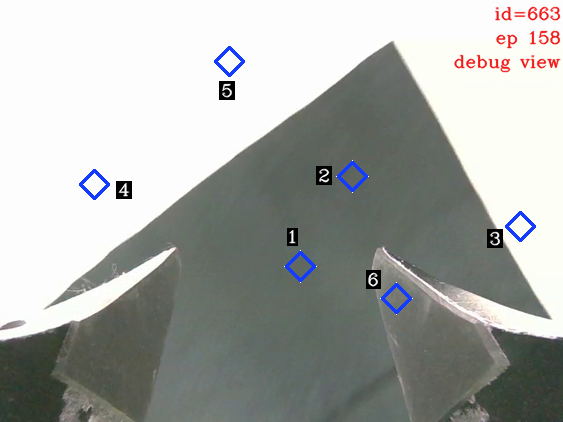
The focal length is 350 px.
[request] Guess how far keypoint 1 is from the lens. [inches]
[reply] That's 8.6 in.
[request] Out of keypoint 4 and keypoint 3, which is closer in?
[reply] Keypoint 3 is closer to the camera.
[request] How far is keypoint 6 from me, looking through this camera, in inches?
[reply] Somewhere near 4.8 in.
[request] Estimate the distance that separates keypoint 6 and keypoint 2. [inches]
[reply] Just about 3.9 in.
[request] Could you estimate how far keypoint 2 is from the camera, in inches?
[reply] I'd estimate 8.1 in.
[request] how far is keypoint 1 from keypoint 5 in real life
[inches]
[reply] About 5.5 in apart.
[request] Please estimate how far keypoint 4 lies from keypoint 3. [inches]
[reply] Close to 11.0 in.
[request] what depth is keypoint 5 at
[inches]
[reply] That's 8.7 in.
